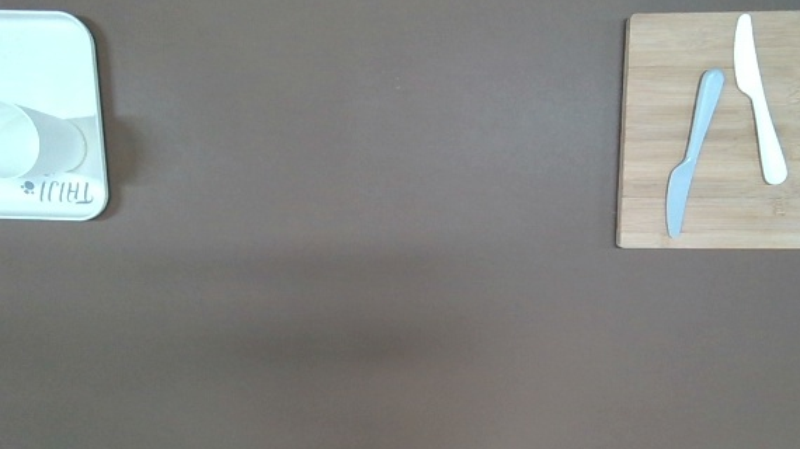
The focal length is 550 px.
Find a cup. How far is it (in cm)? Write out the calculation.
Location: (42, 143)
Endpoints: (43, 112), (43, 174)
Size in pixels = 174 - 112 = 62 px
True size: about 6.4 cm
Distance = focal length * true size / size in pixels = 550 * 6.4 / 62 = 56.8 cm
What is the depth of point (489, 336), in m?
0.622
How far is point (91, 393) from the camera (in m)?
0.658
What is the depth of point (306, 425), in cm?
65.2
